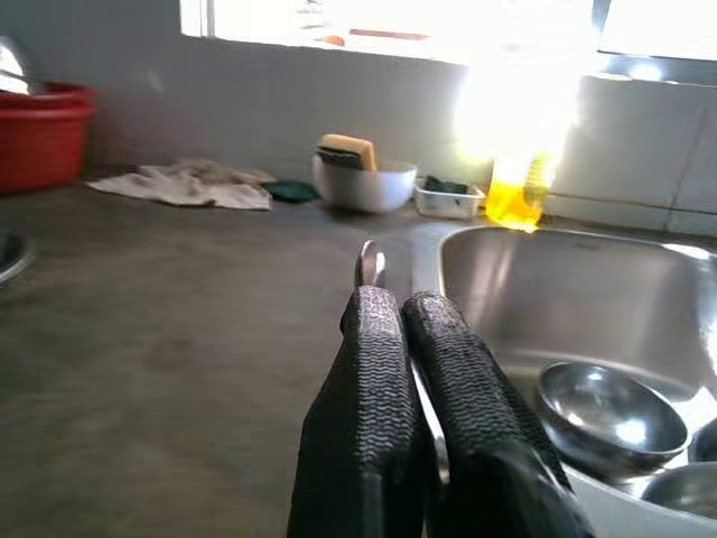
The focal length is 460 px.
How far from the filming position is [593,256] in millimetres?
608

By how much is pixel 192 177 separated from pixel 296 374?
473 mm

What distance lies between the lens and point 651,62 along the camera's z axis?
2.104 feet

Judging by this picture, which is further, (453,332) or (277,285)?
(277,285)

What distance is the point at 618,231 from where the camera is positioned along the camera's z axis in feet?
2.085

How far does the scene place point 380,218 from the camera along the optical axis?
1.880 ft

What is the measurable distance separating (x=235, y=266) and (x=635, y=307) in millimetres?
531

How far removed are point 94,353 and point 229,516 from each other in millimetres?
139

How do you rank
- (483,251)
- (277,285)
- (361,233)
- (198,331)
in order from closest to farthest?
(198,331) < (277,285) < (361,233) < (483,251)

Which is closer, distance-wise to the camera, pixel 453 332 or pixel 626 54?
pixel 453 332

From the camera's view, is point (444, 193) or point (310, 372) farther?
point (444, 193)

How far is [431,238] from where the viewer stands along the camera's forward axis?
1.678ft

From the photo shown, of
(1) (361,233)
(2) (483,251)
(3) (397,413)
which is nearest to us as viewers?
(3) (397,413)

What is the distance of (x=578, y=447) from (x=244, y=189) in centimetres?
49.9

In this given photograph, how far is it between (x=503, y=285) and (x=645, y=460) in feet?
0.807

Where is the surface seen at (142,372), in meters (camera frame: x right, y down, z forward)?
(-0.115, 0.057, 0.239)

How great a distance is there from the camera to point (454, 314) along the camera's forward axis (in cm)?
8.7

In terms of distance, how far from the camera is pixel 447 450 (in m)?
0.061

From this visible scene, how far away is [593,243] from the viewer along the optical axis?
60.5 cm

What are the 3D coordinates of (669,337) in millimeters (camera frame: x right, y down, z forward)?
(411, 97, 605)

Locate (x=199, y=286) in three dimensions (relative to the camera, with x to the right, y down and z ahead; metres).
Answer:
(-0.122, 0.016, 0.345)

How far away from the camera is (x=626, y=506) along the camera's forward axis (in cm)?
17.3

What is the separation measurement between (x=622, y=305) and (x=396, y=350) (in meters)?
0.648
